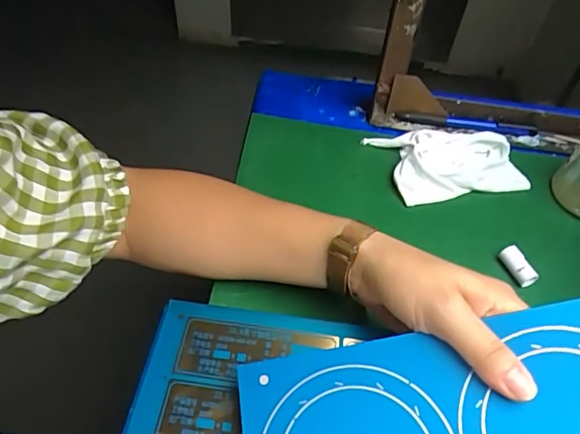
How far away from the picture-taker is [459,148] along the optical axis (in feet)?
1.456

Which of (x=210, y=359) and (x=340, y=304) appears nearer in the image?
(x=210, y=359)

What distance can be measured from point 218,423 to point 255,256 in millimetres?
108

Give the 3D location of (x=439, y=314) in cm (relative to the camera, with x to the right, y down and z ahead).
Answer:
(7.8, 5.1, 26.2)

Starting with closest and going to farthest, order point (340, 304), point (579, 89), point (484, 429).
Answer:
point (484, 429)
point (340, 304)
point (579, 89)

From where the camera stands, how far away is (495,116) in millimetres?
499

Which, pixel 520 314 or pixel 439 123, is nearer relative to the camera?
pixel 520 314

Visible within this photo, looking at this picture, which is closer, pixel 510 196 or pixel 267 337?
pixel 267 337

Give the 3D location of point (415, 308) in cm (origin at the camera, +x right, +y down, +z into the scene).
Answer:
(6.8, 5.0, 26.8)

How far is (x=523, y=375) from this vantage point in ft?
0.817

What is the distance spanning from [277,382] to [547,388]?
0.139m

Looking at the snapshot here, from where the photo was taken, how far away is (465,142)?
0.450 meters

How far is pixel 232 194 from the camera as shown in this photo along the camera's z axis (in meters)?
0.357

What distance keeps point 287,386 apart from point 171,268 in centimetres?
13.6

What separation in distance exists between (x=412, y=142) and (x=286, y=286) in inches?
7.53

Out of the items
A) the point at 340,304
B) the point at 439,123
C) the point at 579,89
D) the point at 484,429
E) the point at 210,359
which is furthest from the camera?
the point at 579,89

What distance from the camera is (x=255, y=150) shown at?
1.733 ft

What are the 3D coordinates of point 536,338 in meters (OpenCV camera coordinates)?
(0.129, 0.064, 0.260)

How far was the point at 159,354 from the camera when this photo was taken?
1.003 feet

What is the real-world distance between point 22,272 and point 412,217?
300 millimetres

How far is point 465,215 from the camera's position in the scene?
0.436 meters

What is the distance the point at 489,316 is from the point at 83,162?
255 millimetres

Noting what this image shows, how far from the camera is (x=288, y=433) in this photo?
262 millimetres
